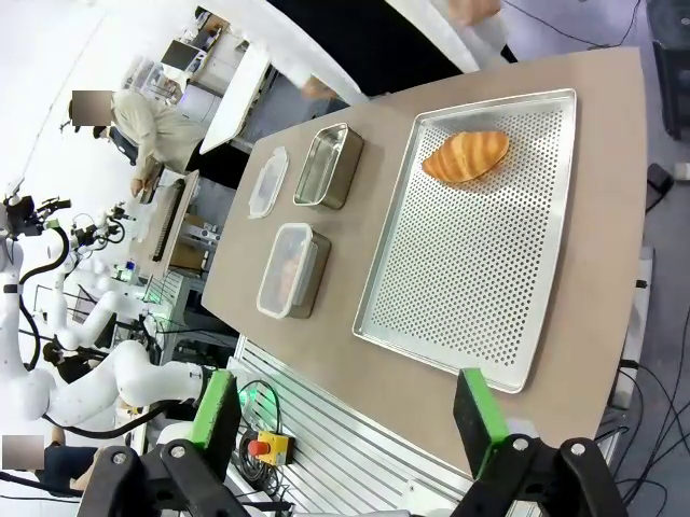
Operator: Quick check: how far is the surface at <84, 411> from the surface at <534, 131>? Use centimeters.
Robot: Around 118.1 cm, point to point.
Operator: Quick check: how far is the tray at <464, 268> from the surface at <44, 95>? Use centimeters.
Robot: Around 443.9 cm, point to point.
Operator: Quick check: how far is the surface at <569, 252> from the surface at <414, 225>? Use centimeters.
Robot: Around 26.1 cm, point to point.
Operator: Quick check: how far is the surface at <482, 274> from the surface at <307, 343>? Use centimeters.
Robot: Around 37.5 cm, point to point.
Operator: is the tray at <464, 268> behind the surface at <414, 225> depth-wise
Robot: No.
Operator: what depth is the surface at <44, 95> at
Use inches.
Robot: The camera is 114.3 in from the surface at <44, 95>.
